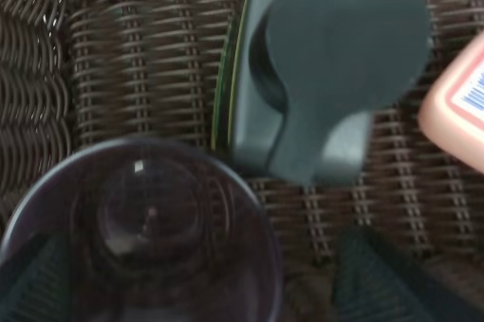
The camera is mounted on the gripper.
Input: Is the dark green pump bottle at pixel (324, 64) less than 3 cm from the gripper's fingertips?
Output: no
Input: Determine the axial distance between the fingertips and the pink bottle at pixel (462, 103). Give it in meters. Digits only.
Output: 0.084
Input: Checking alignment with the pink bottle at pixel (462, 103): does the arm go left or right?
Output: right
